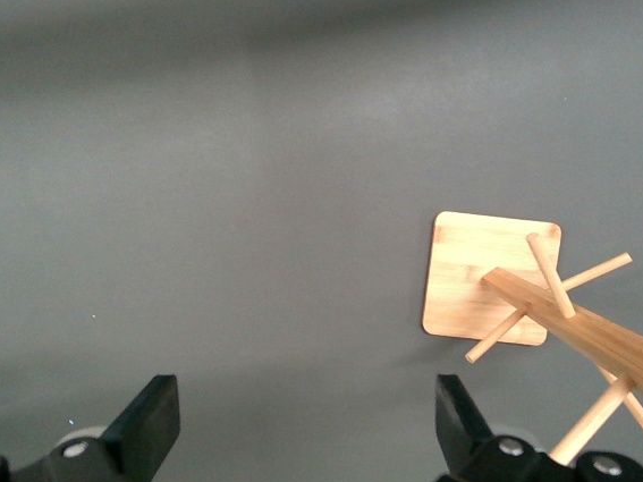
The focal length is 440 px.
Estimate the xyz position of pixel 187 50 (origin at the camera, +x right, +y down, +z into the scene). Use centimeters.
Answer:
(-17.4, -24.7, 56.6)

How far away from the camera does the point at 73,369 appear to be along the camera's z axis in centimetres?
61.1

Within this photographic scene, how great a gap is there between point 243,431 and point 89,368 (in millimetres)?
231

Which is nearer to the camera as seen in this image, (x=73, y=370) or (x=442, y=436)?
(x=442, y=436)

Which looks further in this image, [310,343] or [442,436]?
[310,343]

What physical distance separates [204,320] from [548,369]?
1.513ft

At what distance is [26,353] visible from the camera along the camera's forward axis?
61.2 centimetres

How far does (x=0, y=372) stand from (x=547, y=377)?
74.9 centimetres

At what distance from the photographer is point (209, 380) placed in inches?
23.64

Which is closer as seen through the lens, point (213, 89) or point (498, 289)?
point (498, 289)

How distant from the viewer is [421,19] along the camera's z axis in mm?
546

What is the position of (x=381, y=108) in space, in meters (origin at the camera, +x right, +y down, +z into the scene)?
(0.077, -0.170, 0.558)

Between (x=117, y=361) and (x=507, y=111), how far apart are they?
61.5cm

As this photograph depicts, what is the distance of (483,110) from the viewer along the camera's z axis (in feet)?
1.806

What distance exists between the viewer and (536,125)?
21.57 inches

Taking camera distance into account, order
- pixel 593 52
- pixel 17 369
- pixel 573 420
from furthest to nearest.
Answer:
pixel 17 369 → pixel 573 420 → pixel 593 52

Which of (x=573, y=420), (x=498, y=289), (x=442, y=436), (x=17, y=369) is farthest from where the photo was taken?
(x=17, y=369)

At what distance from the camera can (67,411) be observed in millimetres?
616

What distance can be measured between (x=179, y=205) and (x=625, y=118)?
58.3 centimetres

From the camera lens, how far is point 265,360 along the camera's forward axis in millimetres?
594

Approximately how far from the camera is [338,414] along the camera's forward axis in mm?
595

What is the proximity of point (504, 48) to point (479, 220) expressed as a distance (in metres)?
0.219

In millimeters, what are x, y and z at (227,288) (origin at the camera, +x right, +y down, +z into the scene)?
(-126, 63, 588)
